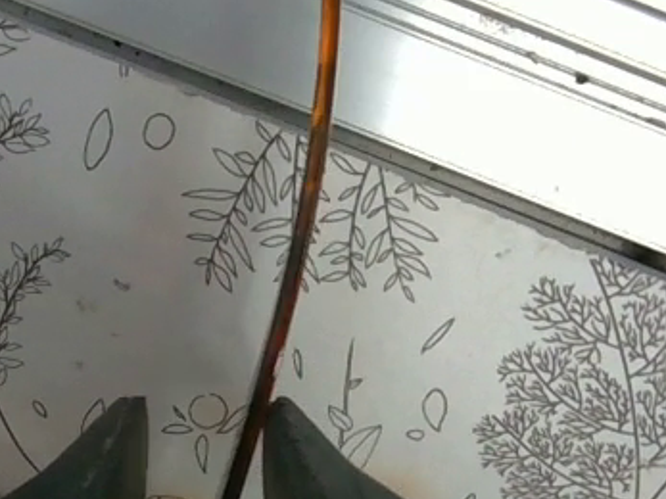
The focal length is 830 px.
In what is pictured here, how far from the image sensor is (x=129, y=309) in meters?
0.16

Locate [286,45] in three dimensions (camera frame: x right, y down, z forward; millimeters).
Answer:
(-9, -36, 149)

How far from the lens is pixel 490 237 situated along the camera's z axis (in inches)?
6.19

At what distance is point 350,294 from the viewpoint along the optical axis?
15.8cm

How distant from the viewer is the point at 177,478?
0.541ft

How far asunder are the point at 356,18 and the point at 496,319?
6.0cm

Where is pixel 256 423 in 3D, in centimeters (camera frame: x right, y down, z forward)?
(-1.5, 3.4, 16.2)

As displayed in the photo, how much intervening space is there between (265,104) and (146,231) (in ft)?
0.10

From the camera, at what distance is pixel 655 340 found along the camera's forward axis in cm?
16.3

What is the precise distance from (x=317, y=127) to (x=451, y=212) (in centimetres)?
2.9

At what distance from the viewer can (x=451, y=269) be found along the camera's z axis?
158mm

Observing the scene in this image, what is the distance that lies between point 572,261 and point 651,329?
0.065 feet

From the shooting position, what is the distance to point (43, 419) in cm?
16.1

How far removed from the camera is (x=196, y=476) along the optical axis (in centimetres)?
16.5

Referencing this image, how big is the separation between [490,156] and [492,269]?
0.067 ft

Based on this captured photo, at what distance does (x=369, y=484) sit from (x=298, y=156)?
0.07 meters

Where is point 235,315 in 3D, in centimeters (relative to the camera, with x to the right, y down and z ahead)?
(-1.9, 1.3, 15.8)

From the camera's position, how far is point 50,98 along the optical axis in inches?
5.82
